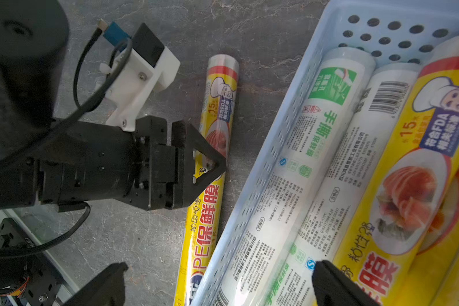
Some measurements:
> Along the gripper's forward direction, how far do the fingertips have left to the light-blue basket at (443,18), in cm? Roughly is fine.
11
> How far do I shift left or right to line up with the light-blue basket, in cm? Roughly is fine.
right 16
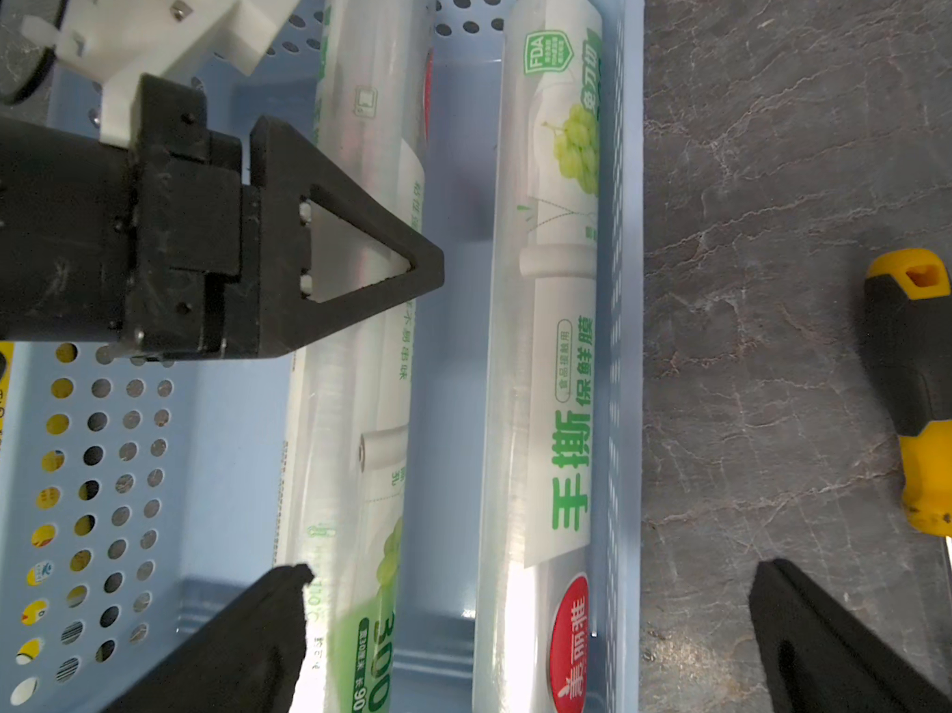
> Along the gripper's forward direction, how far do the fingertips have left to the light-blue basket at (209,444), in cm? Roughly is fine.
15
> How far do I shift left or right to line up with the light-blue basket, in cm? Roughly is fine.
left 18
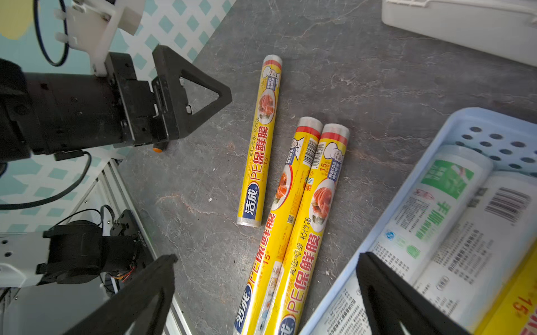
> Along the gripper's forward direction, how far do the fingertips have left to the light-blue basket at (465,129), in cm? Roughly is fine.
13
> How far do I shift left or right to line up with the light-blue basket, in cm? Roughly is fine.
right 20
